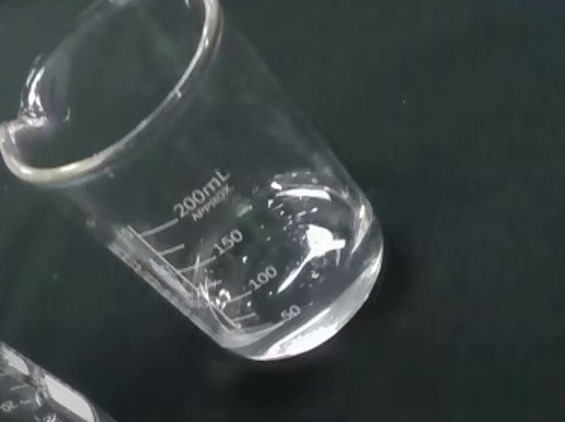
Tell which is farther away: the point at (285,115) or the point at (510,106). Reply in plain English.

The point at (510,106) is deeper.

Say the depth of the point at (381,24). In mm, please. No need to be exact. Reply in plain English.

About 346 millimetres from the camera.

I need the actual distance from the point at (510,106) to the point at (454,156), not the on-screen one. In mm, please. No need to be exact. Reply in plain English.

I get 22 millimetres.

